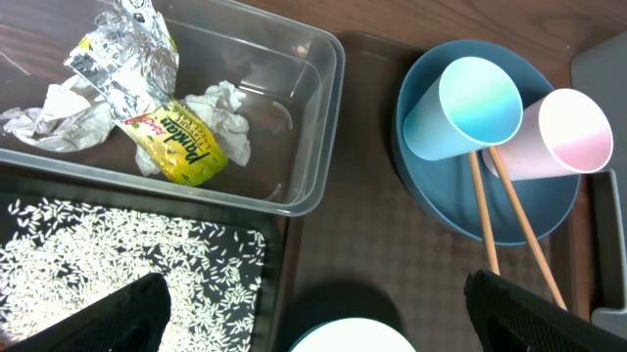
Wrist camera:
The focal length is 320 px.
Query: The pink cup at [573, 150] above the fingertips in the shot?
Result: Yes.
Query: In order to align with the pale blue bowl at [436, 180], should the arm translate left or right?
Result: Hmm, right.
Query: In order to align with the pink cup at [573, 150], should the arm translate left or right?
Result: Hmm, right.
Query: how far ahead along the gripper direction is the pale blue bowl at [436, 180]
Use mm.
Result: I'd say 217 mm.
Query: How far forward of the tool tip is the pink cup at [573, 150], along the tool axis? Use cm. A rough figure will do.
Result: Around 20 cm forward.
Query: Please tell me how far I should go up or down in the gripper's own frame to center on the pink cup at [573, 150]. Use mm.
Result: Move 34 mm down.
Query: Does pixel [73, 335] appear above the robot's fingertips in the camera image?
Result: No.
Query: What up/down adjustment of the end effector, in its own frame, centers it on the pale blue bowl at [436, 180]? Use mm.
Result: It's 73 mm down.
